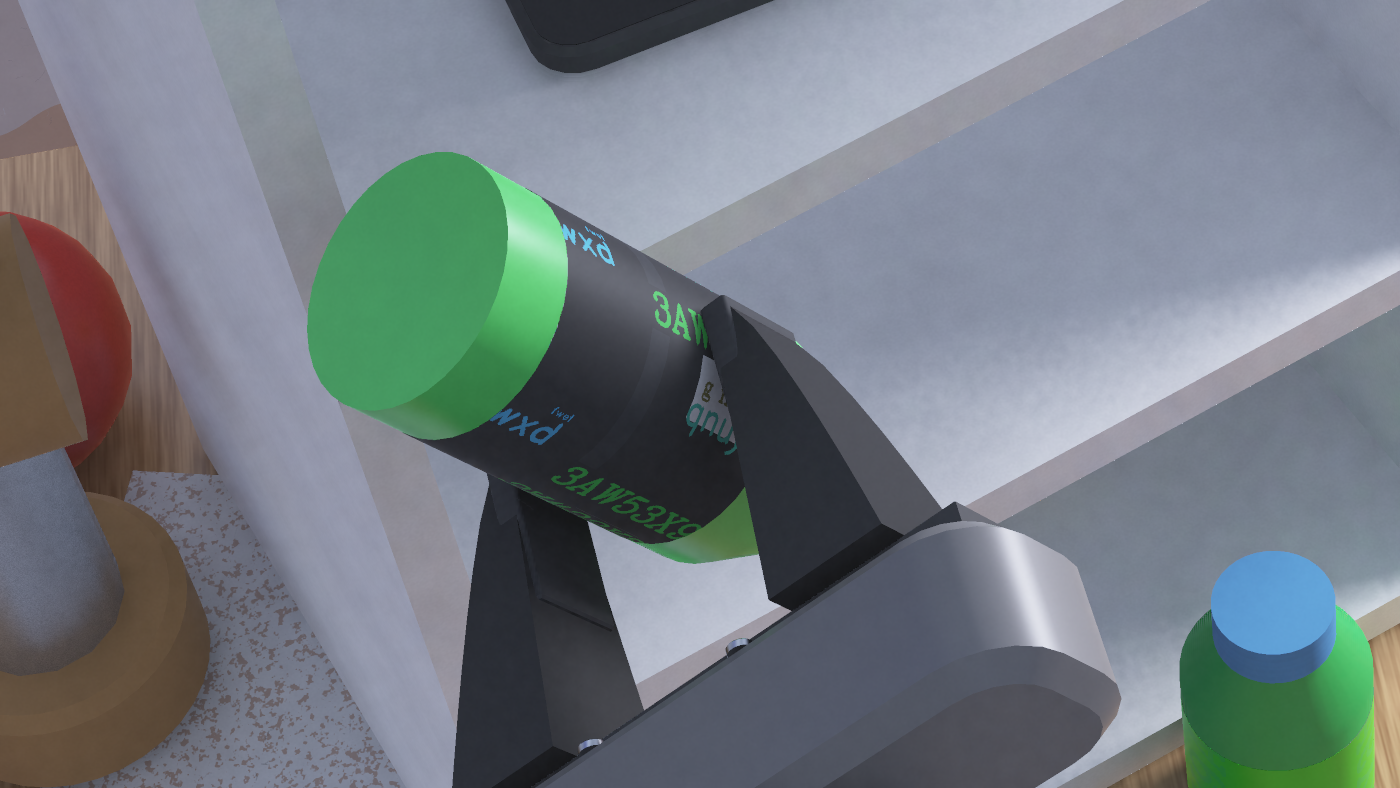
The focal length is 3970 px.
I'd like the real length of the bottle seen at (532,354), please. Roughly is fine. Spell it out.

three inches

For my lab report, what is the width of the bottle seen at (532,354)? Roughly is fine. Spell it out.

two inches

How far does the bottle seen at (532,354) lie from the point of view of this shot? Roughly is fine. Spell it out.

twenty-six inches

